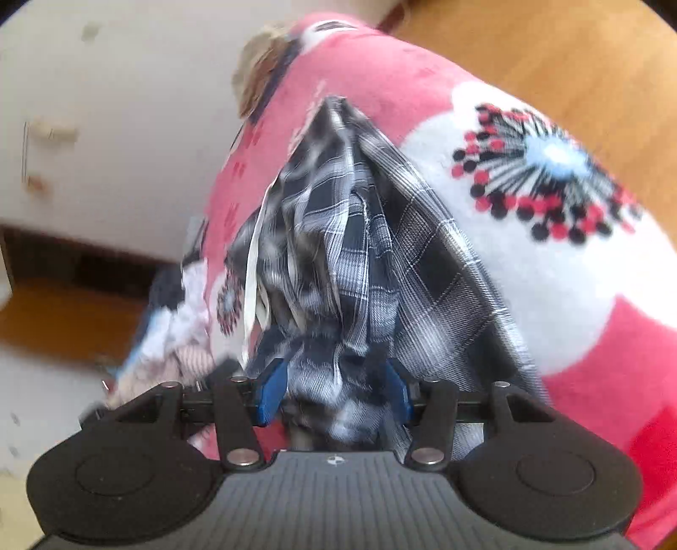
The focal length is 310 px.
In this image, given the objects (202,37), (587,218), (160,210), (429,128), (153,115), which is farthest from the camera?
(160,210)

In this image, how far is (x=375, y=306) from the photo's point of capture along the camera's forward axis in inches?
8.36

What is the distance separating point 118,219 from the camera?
1.71 metres

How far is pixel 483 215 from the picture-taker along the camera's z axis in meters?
0.17

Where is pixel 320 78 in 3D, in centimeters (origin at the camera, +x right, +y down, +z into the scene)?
(-2.4, -33.3, 41.1)

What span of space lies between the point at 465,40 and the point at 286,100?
84.7cm

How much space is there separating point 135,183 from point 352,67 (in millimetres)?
1795

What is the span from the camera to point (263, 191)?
511mm

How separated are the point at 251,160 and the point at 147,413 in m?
0.66

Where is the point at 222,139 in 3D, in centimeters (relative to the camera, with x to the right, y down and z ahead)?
(-64.0, -85.7, 154.5)

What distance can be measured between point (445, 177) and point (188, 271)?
28.10 inches

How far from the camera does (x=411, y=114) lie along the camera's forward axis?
0.24m

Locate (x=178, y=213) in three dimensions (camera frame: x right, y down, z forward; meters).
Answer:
(-1.037, -0.516, 1.840)

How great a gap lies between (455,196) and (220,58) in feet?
5.31

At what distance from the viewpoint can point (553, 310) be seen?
0.428ft

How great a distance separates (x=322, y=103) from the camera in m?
0.32

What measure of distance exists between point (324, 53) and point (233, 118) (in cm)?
129.5

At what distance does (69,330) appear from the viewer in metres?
1.87

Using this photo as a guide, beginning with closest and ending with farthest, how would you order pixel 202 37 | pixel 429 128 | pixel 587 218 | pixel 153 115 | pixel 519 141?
pixel 587 218, pixel 519 141, pixel 429 128, pixel 202 37, pixel 153 115

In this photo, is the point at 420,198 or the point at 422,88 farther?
the point at 422,88

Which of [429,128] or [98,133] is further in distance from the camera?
[98,133]

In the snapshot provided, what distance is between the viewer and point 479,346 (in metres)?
0.15

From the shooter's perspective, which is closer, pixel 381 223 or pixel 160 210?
pixel 381 223
